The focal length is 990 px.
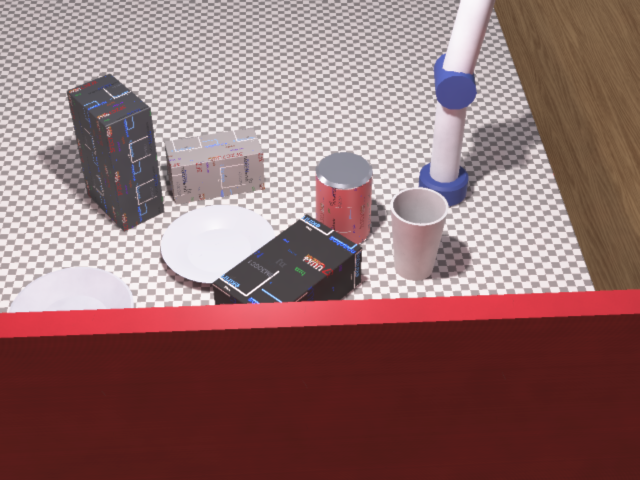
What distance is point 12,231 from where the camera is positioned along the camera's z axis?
134.5 centimetres

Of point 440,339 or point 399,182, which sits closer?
point 440,339

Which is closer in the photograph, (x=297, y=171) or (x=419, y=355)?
(x=419, y=355)

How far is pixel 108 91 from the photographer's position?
1279 mm

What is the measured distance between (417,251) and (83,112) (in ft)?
1.507

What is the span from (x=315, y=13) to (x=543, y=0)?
191.8 centimetres

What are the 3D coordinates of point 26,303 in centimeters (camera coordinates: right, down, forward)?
(-36.3, 7.8, 122.6)

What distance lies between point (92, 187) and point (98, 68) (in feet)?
1.134

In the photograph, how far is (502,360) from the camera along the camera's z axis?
61.7cm

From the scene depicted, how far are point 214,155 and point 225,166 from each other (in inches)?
0.84

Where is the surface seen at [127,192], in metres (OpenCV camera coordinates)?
(-0.254, -0.063, 1.309)

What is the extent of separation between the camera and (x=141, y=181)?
1314 mm

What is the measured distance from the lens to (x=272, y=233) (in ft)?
4.324

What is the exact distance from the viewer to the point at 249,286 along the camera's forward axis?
46.49 inches

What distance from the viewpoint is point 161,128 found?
1.517m

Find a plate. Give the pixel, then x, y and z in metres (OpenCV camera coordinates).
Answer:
[213,241], at (-0.142, 0.002, 1.326)

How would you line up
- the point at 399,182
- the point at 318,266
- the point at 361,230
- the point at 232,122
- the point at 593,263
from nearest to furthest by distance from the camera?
the point at 318,266 → the point at 361,230 → the point at 399,182 → the point at 232,122 → the point at 593,263

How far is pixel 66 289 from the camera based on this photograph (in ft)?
4.111
